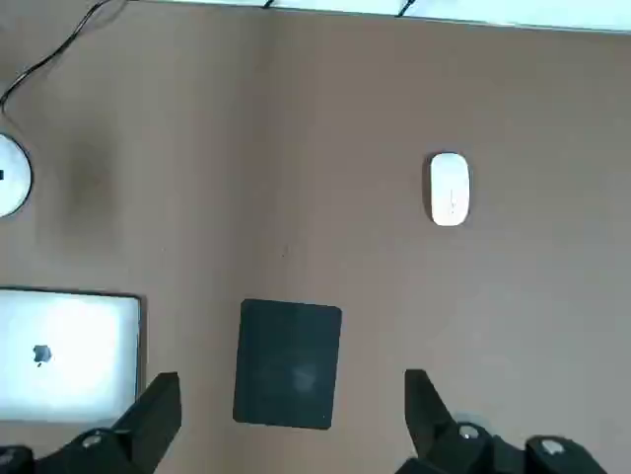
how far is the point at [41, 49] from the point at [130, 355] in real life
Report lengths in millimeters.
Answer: The distance is about 504 millimeters.
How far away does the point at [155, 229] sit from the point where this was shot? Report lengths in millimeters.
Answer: That's 612 millimeters.
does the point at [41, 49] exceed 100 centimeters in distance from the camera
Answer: no
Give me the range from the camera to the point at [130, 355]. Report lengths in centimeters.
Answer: 62 centimeters or so.
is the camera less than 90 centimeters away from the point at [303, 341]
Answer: yes
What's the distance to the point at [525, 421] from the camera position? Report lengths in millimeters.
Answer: Maybe 625 millimeters.
